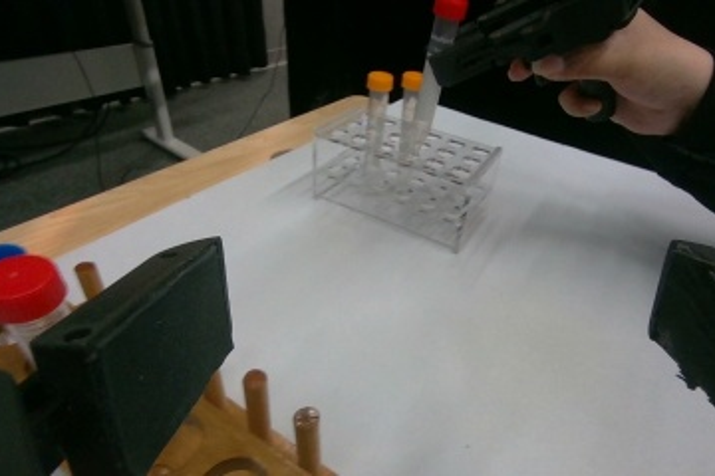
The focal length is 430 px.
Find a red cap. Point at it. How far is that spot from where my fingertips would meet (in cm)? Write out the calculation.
Where the fingertips would meet: pixel (436, 267), depth ≈ 11.4 cm
Red cap: pixel (20, 282), depth ≈ 13.1 cm
Forward = object depth − fingertip depth = 13.1 − 11.4 = 1.7 cm
Right of the fingertips ≈ -12.5 cm
Down from the fingertips ≈ 0.6 cm
Straight-line distance = √(forward² + right² + down²) = √(1.7² + (-12.5)² + 0.6²) = 12.6 cm
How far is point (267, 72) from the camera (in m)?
2.598
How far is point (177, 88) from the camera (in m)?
2.200
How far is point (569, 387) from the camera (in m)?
0.279
